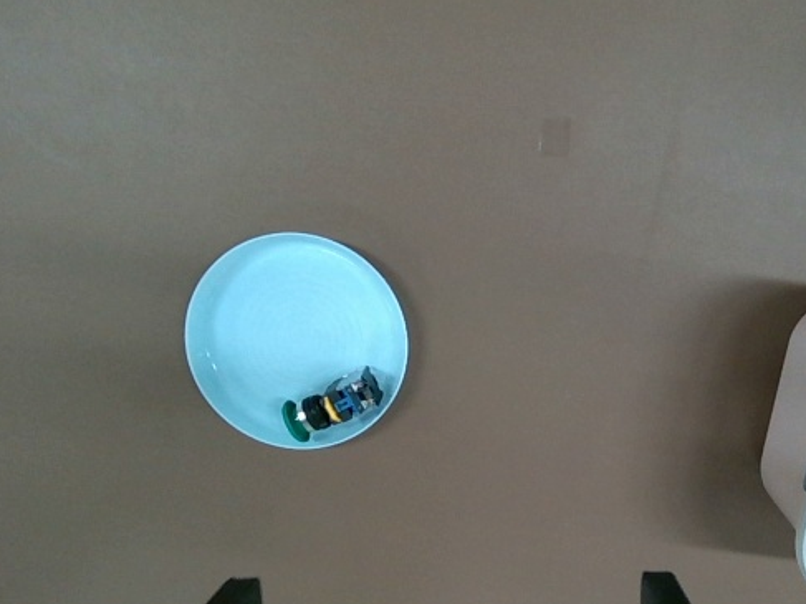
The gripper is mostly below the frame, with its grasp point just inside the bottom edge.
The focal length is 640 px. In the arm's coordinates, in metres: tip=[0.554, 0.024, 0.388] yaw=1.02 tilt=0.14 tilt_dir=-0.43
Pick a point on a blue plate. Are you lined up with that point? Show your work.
Blue plate: at (290, 311)
Going straight down, the gripper lands at: (476, 315)
Gap right in the image ≈ -0.157 m
Gap up in the image ≈ 0.008 m
Image right, in the arm's axes = (cos(yaw), sin(yaw)) = (cos(1.02), sin(1.02)) = (0.523, 0.852)
Image up, in the arm's axes = (-sin(yaw), cos(yaw)) = (-0.852, 0.523)
Move = gap right * image right + gap up * image up = -0.157 * (0.523, 0.852) + 0.008 * (-0.852, 0.523) = (-0.089, -0.130) m
New position = tip + move = (0.554, 0.024) + (-0.089, -0.130) = (0.465, -0.106) m
Length of the move = sqrt((-0.089)^2 + (-0.130)^2) = 0.158 m
Lined up (within 0.02 m)? 0.158 >= 0.02, so no
